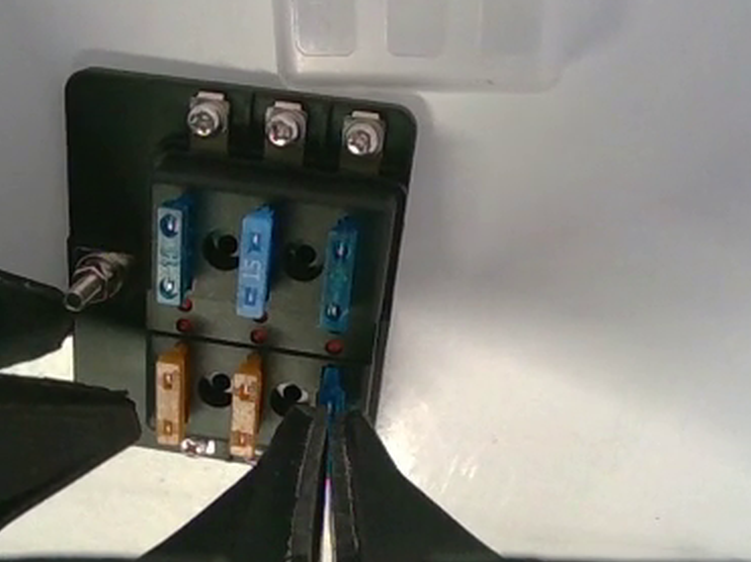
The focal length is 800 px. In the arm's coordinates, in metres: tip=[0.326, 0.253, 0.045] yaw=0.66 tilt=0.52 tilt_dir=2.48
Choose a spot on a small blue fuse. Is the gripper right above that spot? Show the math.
Small blue fuse: at (177, 253)
Where the gripper would land: (327, 383)
Error right in the image ≈ -0.029 m
Error up in the image ≈ 0.028 m
Image right, in the arm's axes = (cos(yaw), sin(yaw)) = (cos(0.66), sin(0.66)) = (0.790, 0.613)
Image up, in the arm's axes = (-sin(yaw), cos(yaw)) = (-0.613, 0.790)
Move = error right · image right + error up · image up = -0.029 · (0.790, 0.613) + 0.028 · (-0.613, 0.790) = (-0.040, 0.004) m
New position = tip + move = (0.326, 0.253) + (-0.040, 0.004) = (0.286, 0.257) m
Distance to move = √((-0.040)² + 0.004²) = 0.040 m
Lined up (within 0.02 m)? 0.040 ≥ 0.02, so no
